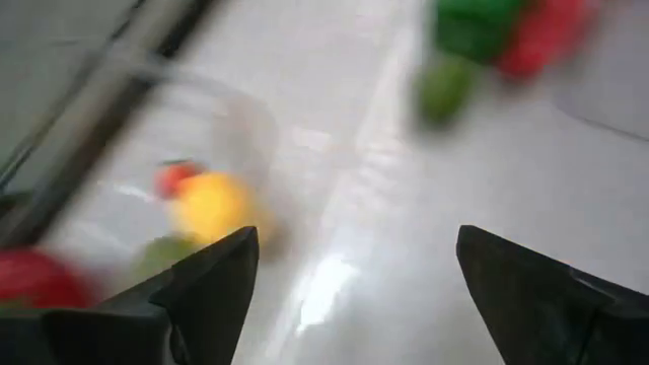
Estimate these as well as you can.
After rotating the photo 90 degrees counterclockwise, is the red fruit @ (181, 170) lower or higher than the green lime-like fruit @ (447, 77)? Lower
If this image were shown on a transparent display and viewed from its back, is the green lime-like fruit @ (447, 77) to the left or right of the yellow fruit @ (215, 207)? Left
Is the gripper's left side, from the camera's view, the side facing the red fruit @ (181, 170)? Yes
Suppose the yellow fruit @ (215, 207) gets bumped leftward in the photo. Does that move it toward the centre? No
If the photo were flipped upside down, which of the yellow fruit @ (215, 207) or the green lime-like fruit @ (447, 77) would end up nearer the top edge? The yellow fruit
